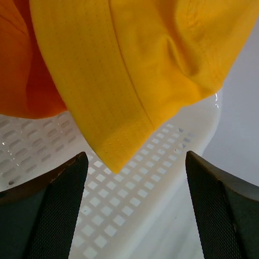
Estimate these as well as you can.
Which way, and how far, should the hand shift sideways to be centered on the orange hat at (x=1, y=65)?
left by 0.067 metres
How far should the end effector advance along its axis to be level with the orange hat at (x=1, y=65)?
0.011 metres
